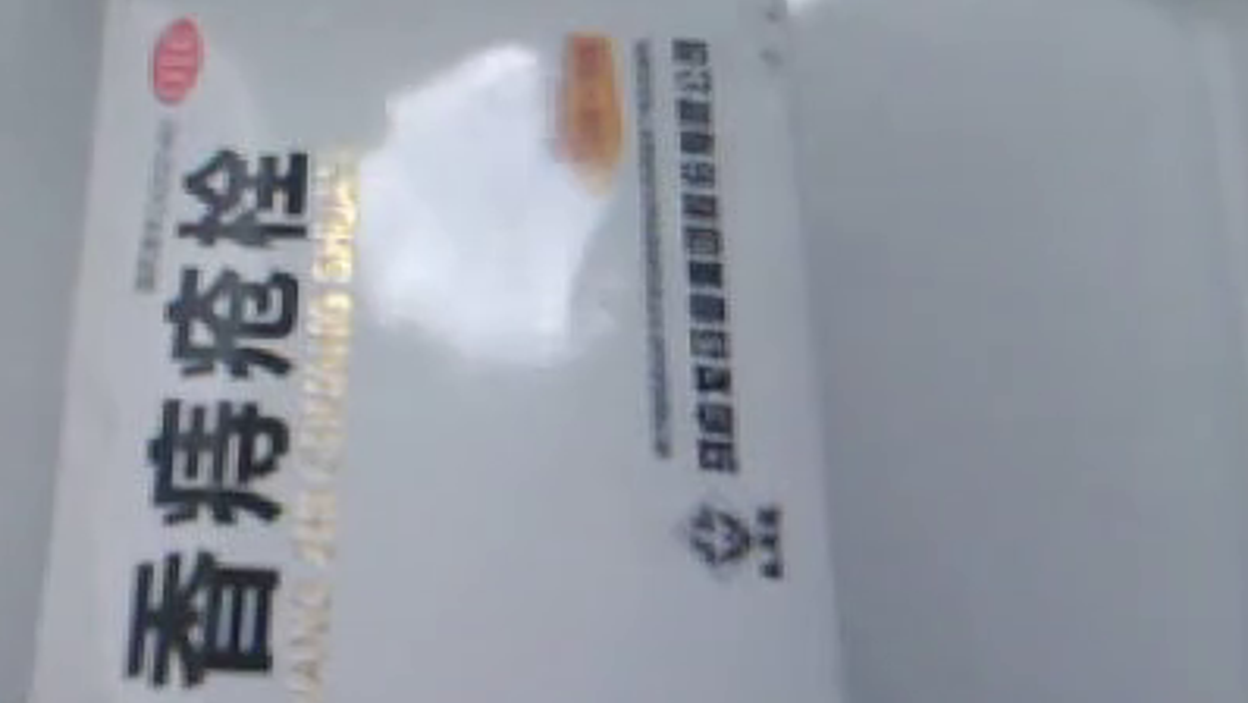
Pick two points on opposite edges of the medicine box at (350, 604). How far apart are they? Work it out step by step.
True span ≈ 5.1 cm
Opposite edges: (45, 604), (832, 604)
Apparent span = 832 − 45 = 787 px
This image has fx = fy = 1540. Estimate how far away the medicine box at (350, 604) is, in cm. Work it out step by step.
Depth = focal length × true span ÷ apparent span = 1540 × 5.1 ÷ 787 = 10.0 cm
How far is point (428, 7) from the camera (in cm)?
11.4
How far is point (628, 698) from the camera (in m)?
0.097
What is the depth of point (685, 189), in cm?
11.1
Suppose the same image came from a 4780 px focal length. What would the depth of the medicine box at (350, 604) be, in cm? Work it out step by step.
Depth = focal length × true span ÷ apparent span = 4780 × 5.1 ÷ 787 = 31.0 cm
